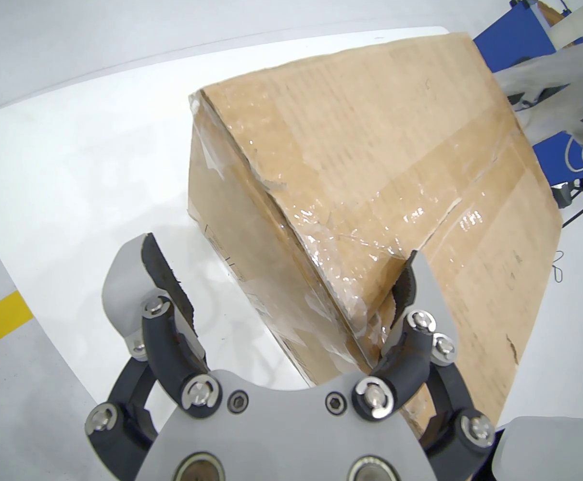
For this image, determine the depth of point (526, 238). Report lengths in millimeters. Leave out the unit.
190
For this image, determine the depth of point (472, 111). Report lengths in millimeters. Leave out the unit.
190
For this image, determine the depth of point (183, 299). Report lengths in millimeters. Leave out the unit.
92
